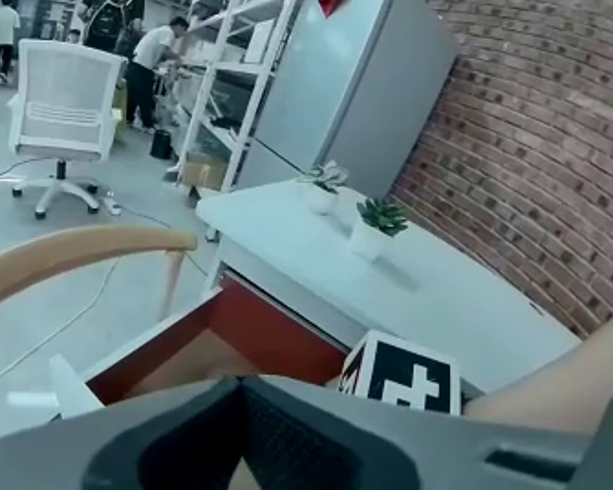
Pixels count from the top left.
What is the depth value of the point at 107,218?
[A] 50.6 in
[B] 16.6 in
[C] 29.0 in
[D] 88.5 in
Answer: [A] 50.6 in
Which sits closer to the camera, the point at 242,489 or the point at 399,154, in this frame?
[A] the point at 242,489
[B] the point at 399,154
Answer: [A] the point at 242,489
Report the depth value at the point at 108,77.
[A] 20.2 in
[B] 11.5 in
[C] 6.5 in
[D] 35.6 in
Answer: [D] 35.6 in
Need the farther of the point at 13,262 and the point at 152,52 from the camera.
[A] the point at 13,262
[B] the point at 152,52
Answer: [B] the point at 152,52
